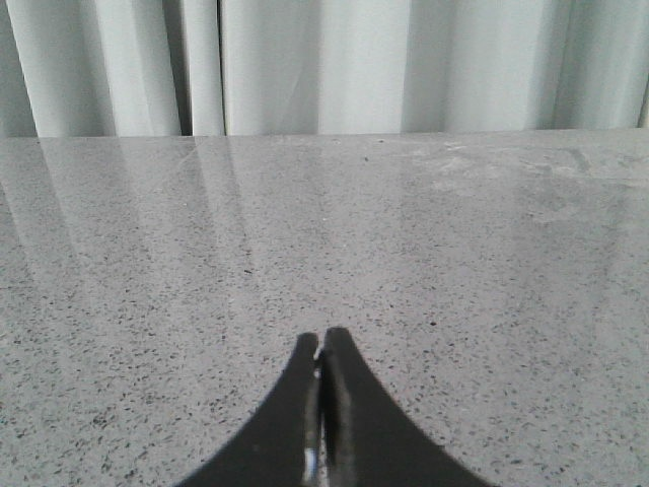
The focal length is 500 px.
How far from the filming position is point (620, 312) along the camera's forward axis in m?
0.277

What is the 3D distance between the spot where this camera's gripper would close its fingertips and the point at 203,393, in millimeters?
133

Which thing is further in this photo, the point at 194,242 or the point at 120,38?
the point at 120,38

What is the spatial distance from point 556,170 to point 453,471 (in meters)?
0.487

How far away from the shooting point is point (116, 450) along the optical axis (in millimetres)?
202

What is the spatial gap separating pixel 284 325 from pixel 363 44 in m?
0.442

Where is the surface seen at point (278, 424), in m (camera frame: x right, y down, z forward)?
(-0.006, 0.029, 0.076)

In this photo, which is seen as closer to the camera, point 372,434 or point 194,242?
point 372,434

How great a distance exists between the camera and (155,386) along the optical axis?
0.235m

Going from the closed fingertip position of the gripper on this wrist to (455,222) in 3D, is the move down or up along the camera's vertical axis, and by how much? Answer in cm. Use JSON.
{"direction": "up", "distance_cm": 3.9}

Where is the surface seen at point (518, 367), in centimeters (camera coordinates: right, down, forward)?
(9.4, 6.5, 23.9)

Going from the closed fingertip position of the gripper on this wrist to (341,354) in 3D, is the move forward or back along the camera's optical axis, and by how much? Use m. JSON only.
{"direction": "back", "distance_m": 0.017}

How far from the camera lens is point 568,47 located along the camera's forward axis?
62.5 cm

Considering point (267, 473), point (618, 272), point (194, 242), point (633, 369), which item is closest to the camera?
point (267, 473)

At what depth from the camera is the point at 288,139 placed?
0.637 metres

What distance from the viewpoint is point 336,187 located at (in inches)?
18.64

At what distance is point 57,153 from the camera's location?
0.599 metres

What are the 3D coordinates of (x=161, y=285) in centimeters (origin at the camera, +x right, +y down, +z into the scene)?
(-10.1, 3.4, 31.7)

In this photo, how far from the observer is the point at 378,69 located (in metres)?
0.621

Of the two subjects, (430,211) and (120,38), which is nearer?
(430,211)

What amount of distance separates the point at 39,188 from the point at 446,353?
43.1cm

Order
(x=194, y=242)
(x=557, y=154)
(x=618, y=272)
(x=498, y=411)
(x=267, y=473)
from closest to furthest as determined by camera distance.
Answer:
(x=267, y=473), (x=498, y=411), (x=618, y=272), (x=194, y=242), (x=557, y=154)

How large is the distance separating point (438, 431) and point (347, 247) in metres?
0.170

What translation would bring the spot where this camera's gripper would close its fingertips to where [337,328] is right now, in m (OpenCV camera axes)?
(0.006, 0.020, 0.154)

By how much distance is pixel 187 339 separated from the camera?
266mm

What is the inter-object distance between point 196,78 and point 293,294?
16.73 inches

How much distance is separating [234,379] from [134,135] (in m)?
0.521
